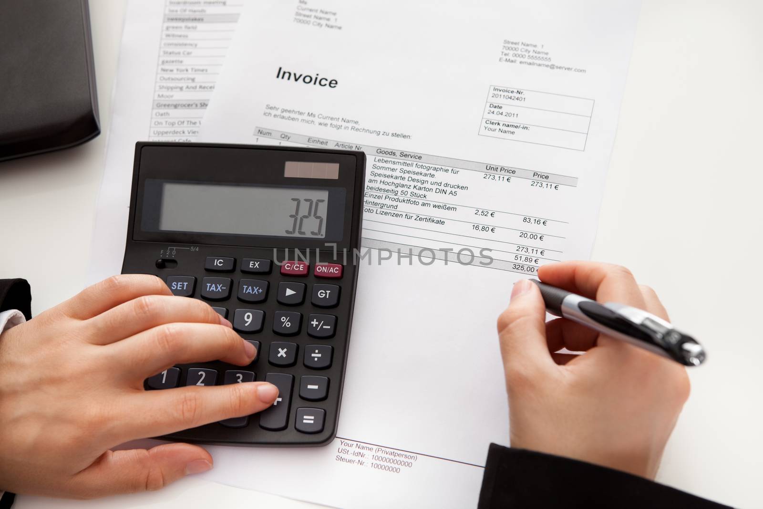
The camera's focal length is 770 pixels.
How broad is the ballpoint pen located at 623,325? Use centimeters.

1.3 centimeters

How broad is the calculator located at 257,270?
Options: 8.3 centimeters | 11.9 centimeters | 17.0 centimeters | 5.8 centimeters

11.9 centimeters

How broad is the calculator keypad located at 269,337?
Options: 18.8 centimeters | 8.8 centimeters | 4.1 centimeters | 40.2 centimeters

8.8 centimeters

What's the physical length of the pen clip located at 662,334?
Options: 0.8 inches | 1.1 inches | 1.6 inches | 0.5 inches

1.6 inches

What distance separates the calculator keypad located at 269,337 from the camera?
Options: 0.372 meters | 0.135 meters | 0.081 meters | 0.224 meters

0.372 meters

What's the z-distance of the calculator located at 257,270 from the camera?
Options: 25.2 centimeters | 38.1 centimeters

38.1 centimeters

